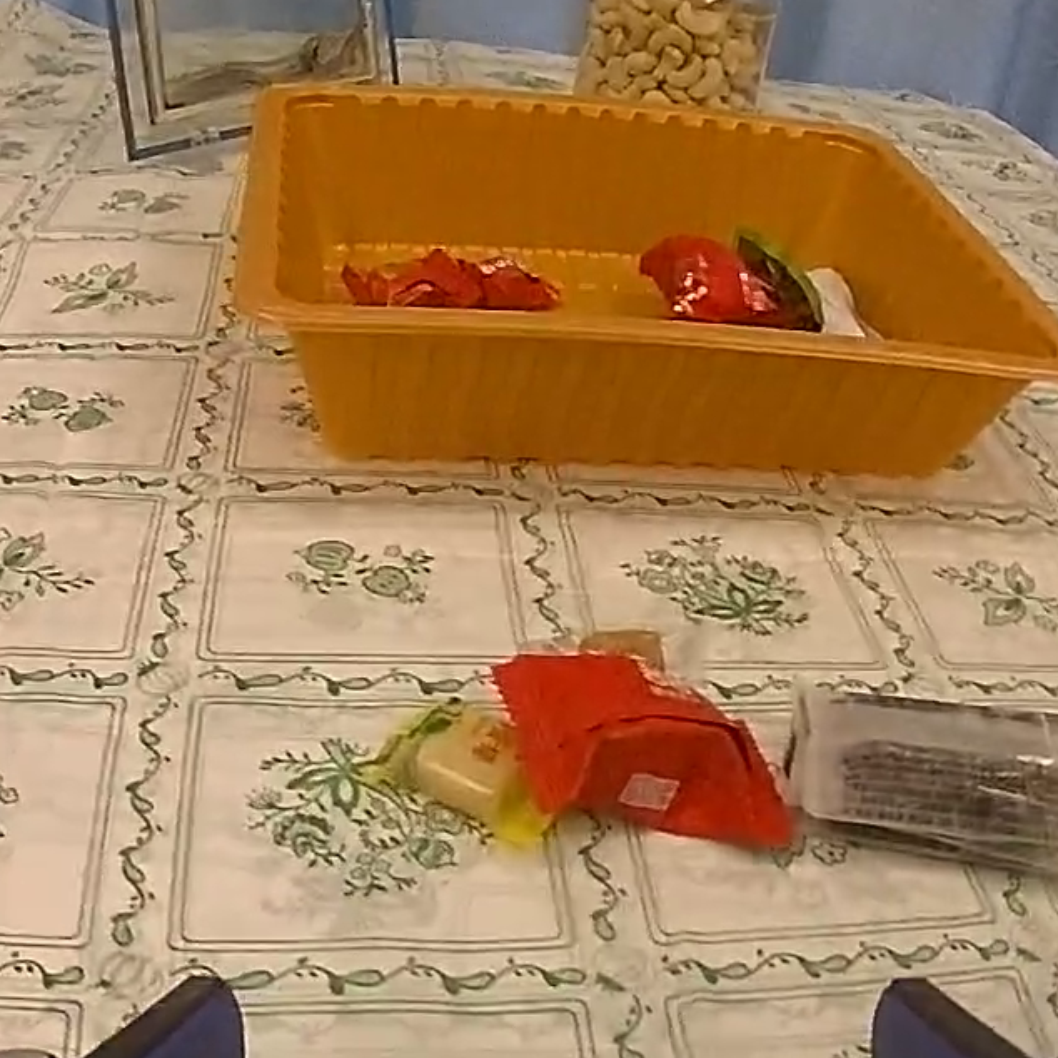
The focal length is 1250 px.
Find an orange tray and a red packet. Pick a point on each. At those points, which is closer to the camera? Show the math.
Orange tray: at (364, 171), depth ~ 47.6 cm
Red packet: at (624, 743), depth ~ 27.2 cm
Compare the depths: 27.2 < 47.6
Closer to the camera: red packet
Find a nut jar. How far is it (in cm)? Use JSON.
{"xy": [680, 19], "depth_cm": 55.5}
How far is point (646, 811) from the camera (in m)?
0.28
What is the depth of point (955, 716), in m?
0.30
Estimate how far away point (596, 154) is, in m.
0.49
